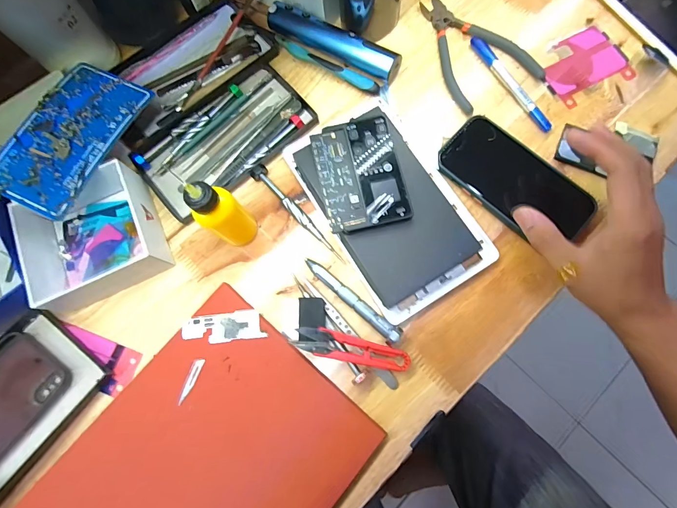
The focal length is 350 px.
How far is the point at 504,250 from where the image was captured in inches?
12.79

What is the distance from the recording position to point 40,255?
32.3 cm

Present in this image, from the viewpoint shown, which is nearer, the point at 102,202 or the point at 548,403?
the point at 102,202

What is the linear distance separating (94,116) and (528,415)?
1.154 metres

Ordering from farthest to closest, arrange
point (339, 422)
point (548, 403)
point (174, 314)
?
1. point (548, 403)
2. point (174, 314)
3. point (339, 422)

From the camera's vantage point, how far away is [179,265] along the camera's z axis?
0.344 metres

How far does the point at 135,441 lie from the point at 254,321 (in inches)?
5.41

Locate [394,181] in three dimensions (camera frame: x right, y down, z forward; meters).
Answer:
(0.052, -0.068, 0.318)

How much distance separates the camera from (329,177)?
322 mm

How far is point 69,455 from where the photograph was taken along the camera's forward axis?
11.99 inches

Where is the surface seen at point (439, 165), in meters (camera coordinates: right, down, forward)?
(0.101, -0.088, 0.339)

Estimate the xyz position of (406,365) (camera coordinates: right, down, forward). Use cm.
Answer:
(6.0, 9.6, 30.7)

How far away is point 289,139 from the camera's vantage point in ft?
1.162

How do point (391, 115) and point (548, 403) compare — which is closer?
point (391, 115)

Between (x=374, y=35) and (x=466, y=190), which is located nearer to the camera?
(x=466, y=190)

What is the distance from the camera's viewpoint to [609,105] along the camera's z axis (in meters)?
0.350

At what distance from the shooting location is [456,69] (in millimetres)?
371

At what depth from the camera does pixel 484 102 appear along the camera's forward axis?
1.188ft

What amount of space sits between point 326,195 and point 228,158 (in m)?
0.116

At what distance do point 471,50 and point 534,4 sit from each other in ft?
0.322

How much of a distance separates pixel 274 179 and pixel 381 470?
280mm

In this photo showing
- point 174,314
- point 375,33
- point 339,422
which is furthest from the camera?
point 375,33

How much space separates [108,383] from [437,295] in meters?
0.302
